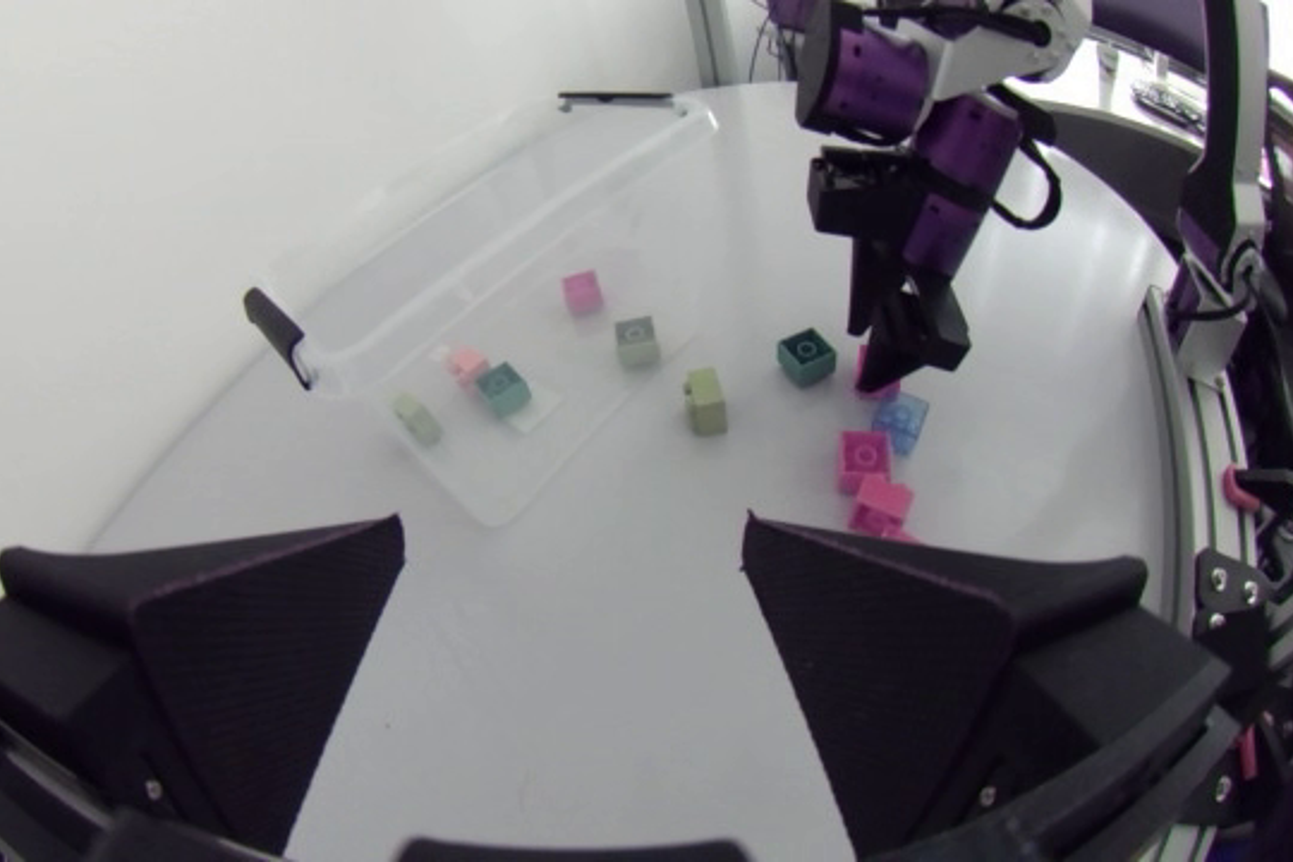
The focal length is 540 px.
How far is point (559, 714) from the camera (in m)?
0.249
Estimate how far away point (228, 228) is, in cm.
52.1
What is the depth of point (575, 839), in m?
0.198
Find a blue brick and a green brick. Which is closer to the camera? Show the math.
Blue brick: pixel (899, 415), depth ~ 29.2 cm
Green brick: pixel (702, 386), depth ~ 34.0 cm
Depths: 29.2 < 34.0
Answer: blue brick
